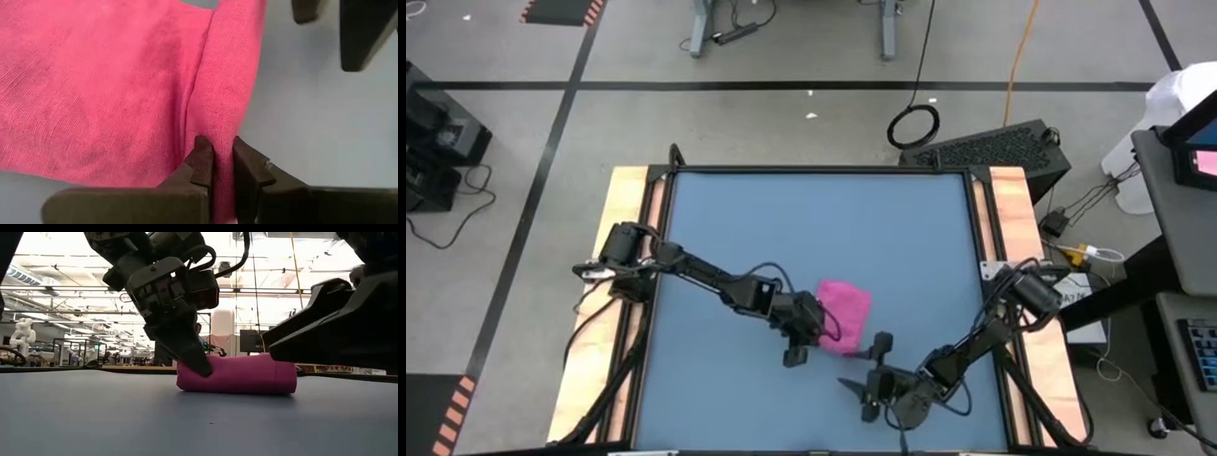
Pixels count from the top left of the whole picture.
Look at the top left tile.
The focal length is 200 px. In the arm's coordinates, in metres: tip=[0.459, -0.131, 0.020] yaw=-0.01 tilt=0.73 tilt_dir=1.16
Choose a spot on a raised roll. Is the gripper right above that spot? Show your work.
Raised roll: at (231, 74)
Spot straight below the gripper: (207, 154)
Gap right in the picture ≈ 0.000 m
Gap up in the picture ≈ 0.036 m
Picture right, in the arm's axes = (cos(yaw), sin(yaw)) = (cos(-0.01), sin(-0.01)) = (1.000, -0.010)
Picture up, in the arm's axes = (-sin(yaw), cos(yaw)) = (0.010, 1.000)
Move = gap right · picture right + gap up · picture up = 0.000 · (1.000, -0.010) + 0.036 · (0.010, 1.000) = (0.000, 0.036) m
Target = tip + move = (0.459, -0.131) + (0.000, 0.036) = (0.459, -0.095) m
Distance to move = √(0.000² + 0.036²) = 0.036 m
Lined up (within 0.02 m)? 0.036 ≥ 0.02, so no
